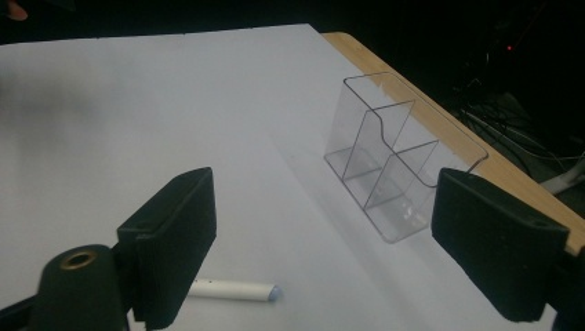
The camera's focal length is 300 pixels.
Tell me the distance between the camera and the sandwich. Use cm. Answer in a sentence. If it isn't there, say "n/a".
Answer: n/a
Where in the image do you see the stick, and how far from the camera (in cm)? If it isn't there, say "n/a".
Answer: x=236, y=290, 22.4 cm
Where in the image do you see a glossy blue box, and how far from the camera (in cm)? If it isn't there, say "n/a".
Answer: n/a
